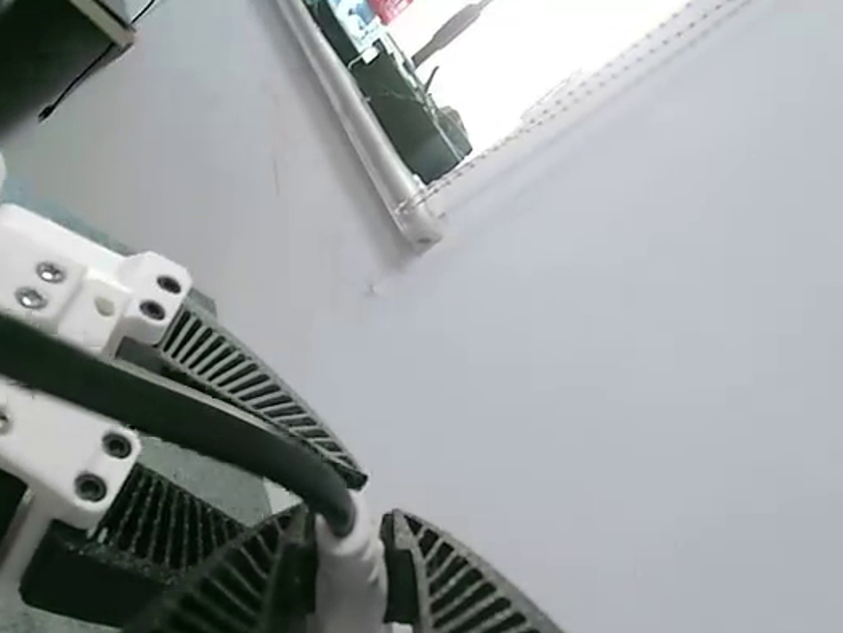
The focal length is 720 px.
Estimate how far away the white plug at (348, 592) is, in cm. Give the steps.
Actual span ≈ 1.1 cm
Opposite edges: (317, 592), (387, 592)
Span in pixels = 387 - 317 = 70 px
Depth = focal length · actual span / span in pixels = 720 · 1.1 / 70 = 11.3 cm
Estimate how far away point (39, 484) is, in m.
0.128
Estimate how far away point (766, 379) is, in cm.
50.9
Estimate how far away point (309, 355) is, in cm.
72.2
